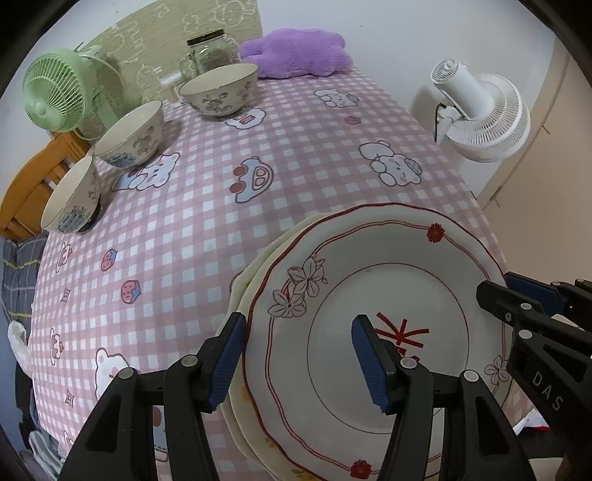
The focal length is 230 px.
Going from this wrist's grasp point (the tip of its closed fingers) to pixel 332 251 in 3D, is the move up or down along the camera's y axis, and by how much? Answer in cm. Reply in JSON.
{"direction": "up", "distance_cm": 3.9}

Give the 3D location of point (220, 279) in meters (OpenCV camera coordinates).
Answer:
(-0.065, 0.018, 0.182)

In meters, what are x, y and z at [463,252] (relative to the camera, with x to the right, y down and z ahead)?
(0.112, -0.004, 0.125)

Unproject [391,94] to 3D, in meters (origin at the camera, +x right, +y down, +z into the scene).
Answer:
(0.267, -0.473, 0.490)

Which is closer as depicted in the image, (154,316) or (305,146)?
(154,316)

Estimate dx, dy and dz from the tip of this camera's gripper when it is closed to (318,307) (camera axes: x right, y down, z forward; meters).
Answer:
(0.012, -0.005, 0.003)

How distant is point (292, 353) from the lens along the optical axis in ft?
0.388

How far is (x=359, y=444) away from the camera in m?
0.098

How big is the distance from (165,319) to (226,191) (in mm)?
141

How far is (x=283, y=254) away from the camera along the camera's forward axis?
0.126 metres

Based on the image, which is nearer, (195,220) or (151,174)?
(195,220)

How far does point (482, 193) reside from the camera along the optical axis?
887 millimetres

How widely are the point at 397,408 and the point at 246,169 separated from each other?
9.78 inches

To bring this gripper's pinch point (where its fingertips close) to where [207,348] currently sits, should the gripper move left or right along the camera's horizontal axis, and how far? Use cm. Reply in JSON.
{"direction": "left", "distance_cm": 3.8}

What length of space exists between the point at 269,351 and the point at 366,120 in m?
0.311

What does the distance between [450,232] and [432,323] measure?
0.062 meters

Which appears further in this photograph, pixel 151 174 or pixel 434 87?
pixel 434 87

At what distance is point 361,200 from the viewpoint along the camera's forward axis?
20.6 cm

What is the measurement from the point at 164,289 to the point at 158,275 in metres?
0.018

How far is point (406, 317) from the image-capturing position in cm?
13.4

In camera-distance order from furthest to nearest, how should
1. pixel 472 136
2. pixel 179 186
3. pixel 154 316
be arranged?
pixel 472 136 > pixel 179 186 > pixel 154 316

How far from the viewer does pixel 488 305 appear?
0.107 metres

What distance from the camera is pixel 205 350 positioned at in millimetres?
83

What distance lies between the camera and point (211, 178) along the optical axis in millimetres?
234

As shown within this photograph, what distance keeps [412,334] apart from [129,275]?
260mm

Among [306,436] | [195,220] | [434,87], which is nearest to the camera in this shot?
[306,436]

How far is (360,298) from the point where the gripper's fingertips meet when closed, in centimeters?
4.1
